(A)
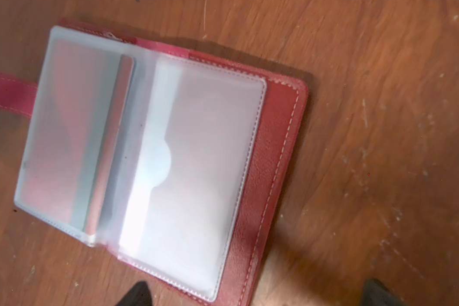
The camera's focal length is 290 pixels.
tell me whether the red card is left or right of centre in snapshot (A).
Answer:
left
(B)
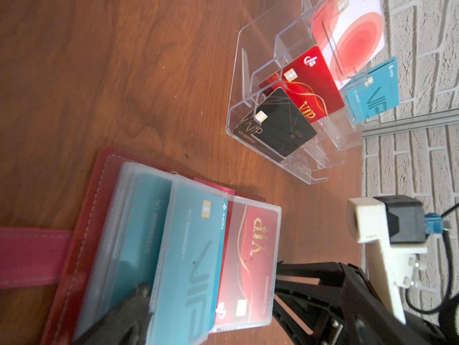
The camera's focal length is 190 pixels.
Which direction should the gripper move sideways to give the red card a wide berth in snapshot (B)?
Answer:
left
